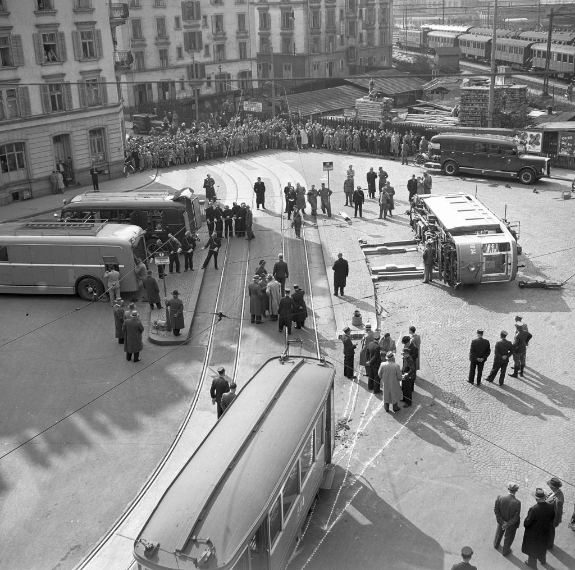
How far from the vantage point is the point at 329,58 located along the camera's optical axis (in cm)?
7925

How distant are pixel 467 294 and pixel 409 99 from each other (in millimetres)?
48365

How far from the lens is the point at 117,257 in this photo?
71.9ft

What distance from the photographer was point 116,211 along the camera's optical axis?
26.1 metres

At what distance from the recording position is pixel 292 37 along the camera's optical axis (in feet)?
253

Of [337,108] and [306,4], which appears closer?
[337,108]

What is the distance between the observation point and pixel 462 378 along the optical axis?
660 inches

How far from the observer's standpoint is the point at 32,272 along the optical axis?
22266 mm

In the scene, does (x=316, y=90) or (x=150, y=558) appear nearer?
(x=150, y=558)

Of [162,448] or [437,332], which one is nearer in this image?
[162,448]

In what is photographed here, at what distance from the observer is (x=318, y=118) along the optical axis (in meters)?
51.8

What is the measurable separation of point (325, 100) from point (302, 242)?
40430 mm

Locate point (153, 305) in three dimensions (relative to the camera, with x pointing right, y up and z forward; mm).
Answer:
(-3871, -598, 21469)

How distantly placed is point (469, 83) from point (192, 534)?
183ft

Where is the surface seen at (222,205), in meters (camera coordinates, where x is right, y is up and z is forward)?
(-2.84, 3.47, 32.69)

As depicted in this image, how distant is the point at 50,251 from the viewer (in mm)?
22062

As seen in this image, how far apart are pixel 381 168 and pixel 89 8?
17349 mm

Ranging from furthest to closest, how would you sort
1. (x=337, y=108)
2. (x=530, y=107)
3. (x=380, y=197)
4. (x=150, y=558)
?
(x=337, y=108)
(x=530, y=107)
(x=380, y=197)
(x=150, y=558)

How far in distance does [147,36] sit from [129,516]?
58720mm

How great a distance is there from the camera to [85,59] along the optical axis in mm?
38031

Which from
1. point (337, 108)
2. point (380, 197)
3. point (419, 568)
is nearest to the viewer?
point (419, 568)

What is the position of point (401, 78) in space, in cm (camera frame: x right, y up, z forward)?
(1066, 1932, 6994)

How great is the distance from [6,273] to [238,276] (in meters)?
7.08
